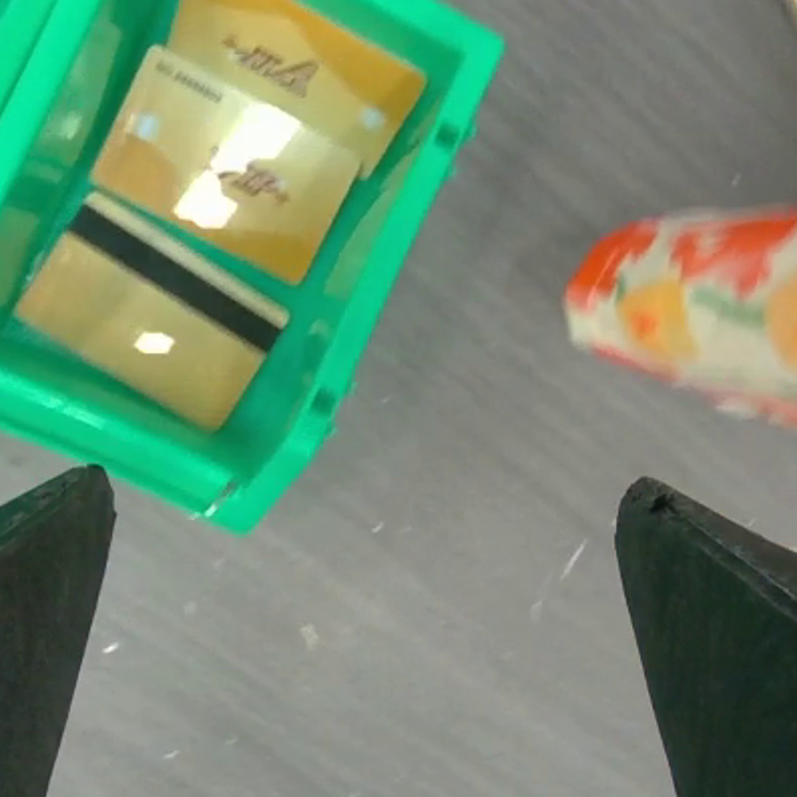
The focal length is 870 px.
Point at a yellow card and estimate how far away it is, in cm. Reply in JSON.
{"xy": [129, 300], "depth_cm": 32.0}
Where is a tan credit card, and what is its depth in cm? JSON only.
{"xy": [247, 31], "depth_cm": 29.4}
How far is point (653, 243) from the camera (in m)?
0.24
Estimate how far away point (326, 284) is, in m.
0.30
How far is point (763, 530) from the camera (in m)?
0.38
